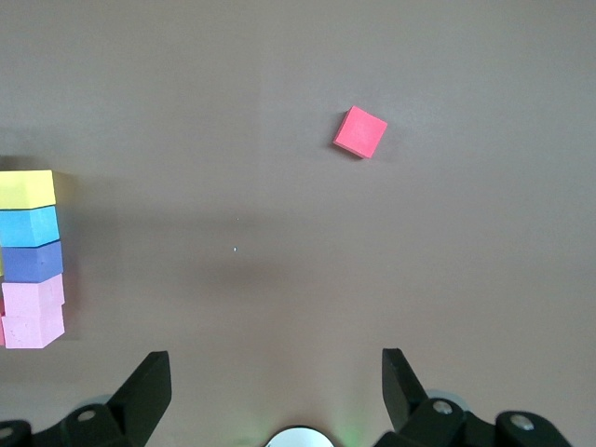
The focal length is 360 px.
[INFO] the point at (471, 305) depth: 66.1 centimeters
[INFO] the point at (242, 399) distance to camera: 69.9 centimeters
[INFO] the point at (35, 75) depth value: 59.4 centimeters
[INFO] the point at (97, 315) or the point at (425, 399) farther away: The point at (97, 315)
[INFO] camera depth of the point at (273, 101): 59.9 centimeters
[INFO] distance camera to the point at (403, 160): 61.5 centimeters
